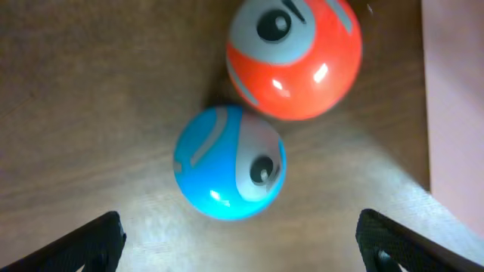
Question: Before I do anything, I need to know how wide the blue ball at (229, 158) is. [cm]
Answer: I'd put it at 5.5 centimetres.

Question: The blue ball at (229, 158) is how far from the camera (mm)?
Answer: Estimated at 107 millimetres.

